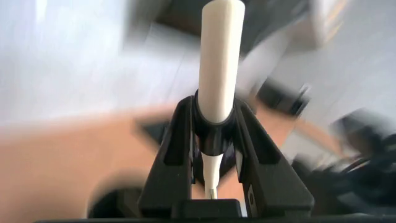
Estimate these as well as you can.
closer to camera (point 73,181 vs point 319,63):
point 73,181
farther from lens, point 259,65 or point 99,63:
point 259,65
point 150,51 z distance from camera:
75.4 cm
